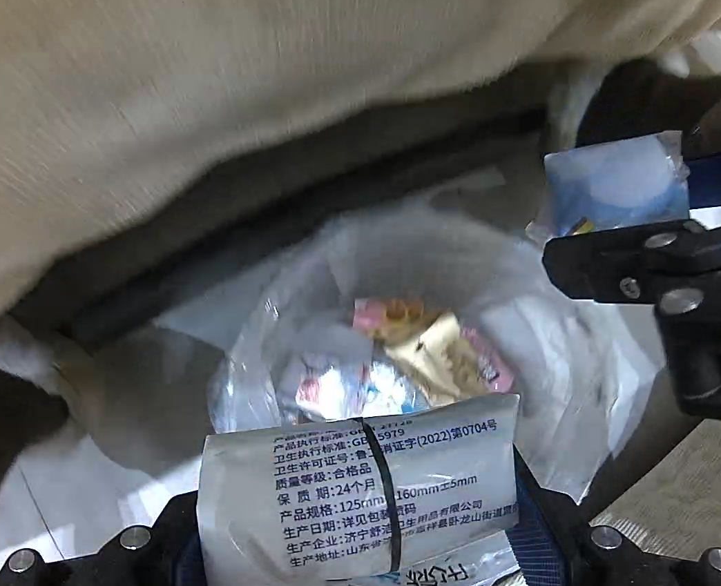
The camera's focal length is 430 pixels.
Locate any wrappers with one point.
(425, 350)
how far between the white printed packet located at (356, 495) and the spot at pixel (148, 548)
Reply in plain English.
distance from the white printed packet located at (356, 495) to the spot at pixel (148, 548) is roughly 44 mm
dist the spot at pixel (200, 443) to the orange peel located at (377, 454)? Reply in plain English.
I don't see the orange peel anywhere in the frame.
